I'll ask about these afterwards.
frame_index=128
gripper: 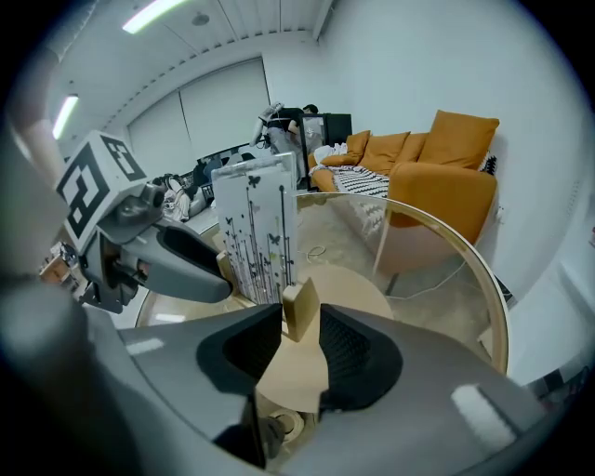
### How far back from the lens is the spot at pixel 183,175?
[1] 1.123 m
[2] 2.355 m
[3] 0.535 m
2

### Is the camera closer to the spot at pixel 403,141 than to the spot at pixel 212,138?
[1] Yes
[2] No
1

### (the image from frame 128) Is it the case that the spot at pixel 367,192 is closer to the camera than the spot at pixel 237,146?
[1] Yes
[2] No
1

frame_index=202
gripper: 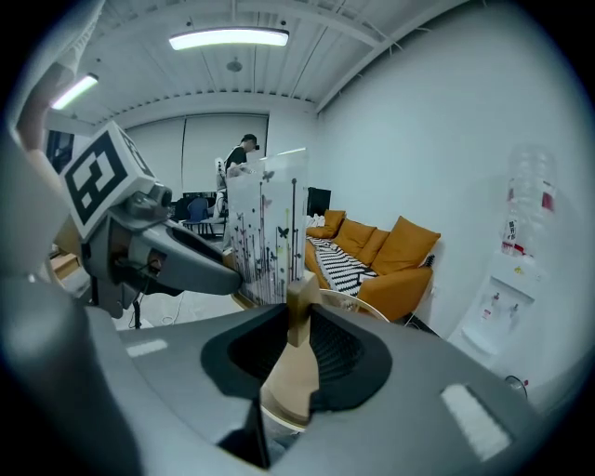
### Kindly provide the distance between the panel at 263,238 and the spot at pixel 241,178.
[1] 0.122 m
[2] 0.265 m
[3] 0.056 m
3

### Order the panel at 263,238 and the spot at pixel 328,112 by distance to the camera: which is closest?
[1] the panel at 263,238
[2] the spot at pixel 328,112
1

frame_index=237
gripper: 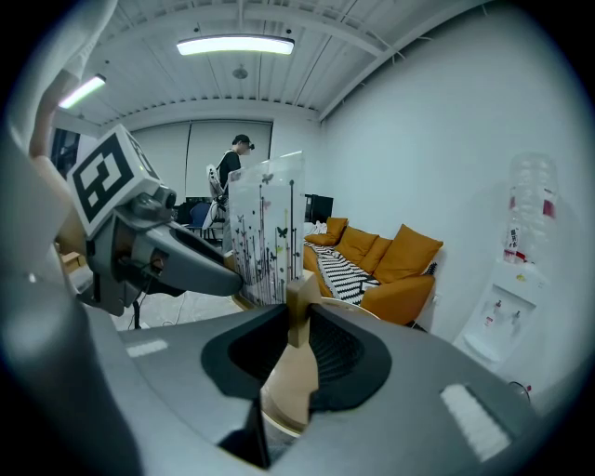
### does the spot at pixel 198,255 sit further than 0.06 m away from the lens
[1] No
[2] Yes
2

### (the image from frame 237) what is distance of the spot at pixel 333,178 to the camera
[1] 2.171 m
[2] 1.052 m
1

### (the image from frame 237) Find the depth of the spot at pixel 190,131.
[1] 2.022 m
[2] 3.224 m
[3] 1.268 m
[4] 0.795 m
1

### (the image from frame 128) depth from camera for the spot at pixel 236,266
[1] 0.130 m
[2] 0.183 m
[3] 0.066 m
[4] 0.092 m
1

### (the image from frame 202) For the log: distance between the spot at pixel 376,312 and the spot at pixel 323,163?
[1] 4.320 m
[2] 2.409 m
2

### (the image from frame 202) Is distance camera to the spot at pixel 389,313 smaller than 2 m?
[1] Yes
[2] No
1

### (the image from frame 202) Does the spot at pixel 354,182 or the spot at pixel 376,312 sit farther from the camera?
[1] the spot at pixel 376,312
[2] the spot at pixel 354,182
2

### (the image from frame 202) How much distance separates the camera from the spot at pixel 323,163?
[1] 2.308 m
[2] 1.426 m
1

